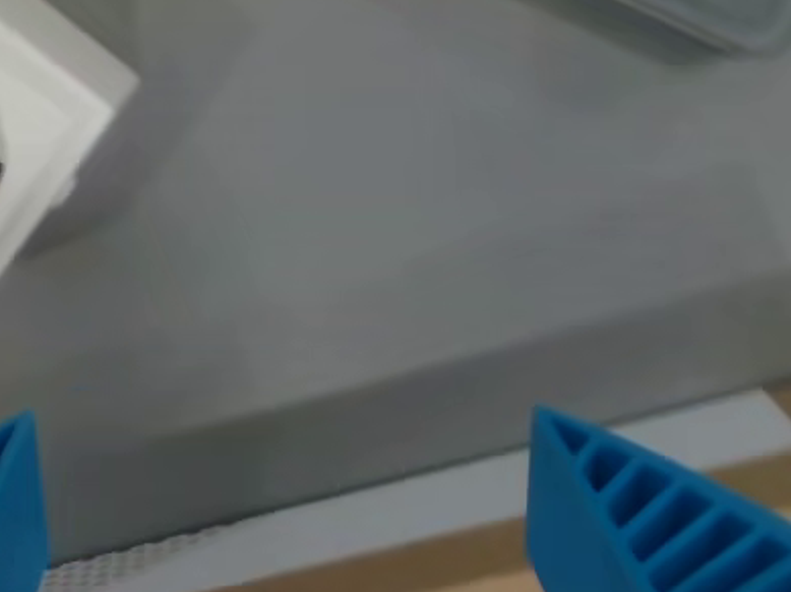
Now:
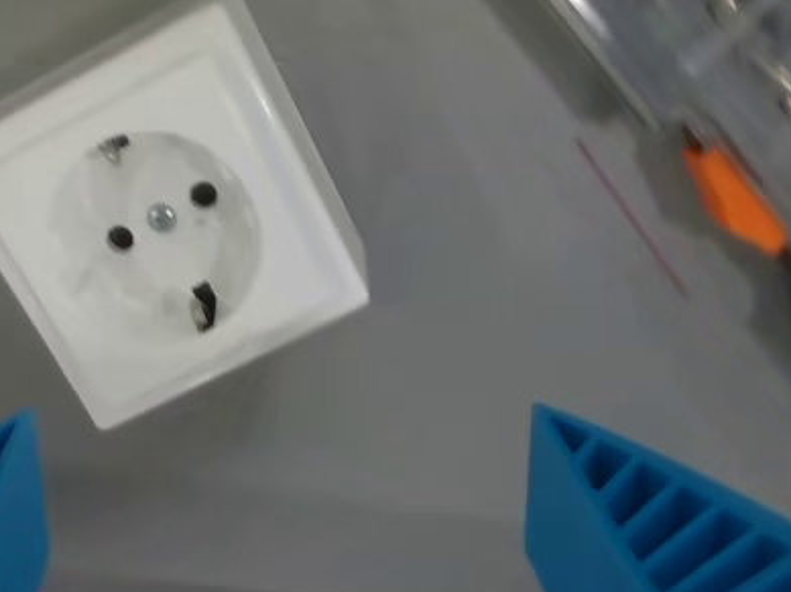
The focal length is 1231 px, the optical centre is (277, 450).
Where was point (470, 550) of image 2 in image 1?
[374, 306]
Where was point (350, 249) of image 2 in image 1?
[85, 74]
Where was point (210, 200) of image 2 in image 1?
out of view
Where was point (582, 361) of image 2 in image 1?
[380, 92]
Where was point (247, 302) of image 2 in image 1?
[9, 156]
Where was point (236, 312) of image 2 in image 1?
[7, 168]
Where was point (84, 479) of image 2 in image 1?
[25, 383]
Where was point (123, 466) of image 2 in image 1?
[49, 359]
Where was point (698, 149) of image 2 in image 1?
out of view
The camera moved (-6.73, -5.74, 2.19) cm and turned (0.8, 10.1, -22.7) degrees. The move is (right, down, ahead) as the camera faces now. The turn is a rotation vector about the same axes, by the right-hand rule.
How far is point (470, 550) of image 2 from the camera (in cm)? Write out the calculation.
Match in image 1: (374, 306)
Lens distortion: small
Without the rotation = (374, 306) rotated by (-0.8, -10.1, 22.7) degrees = (207, 329)
Shift in x = 207 - 470 = -263 px
Pixels from centre = 207 - 277 = -70 px
Depth = (focal length * move right - pixels from centre * move ahead) / shift = (1231 * (-6.73) - (-70) * 2.19) / (-263) = (-8284.63 - (-153.3)) / (-263) = -8131.33 / (-263) = 30.9 cm
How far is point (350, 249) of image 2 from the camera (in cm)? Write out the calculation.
Match in image 1: (85, 74)
Lens distortion: small
Without the rotation = (85, 74) rotated by (-0.8, -10.1, 22.7) degrees = (26, -9)
Shift in x = 26 - 350 = -324 px
Pixels from centre = 26 - 277 = -251 px
Depth = (focal length * move right - pixels from centre * move ahead) / shift = (1231 * (-6.73) - (-251) * 2.19) / (-324) = (-8284.63 - (-549.69)) / (-324) = -7734.94 / (-324) = 23.9 cm
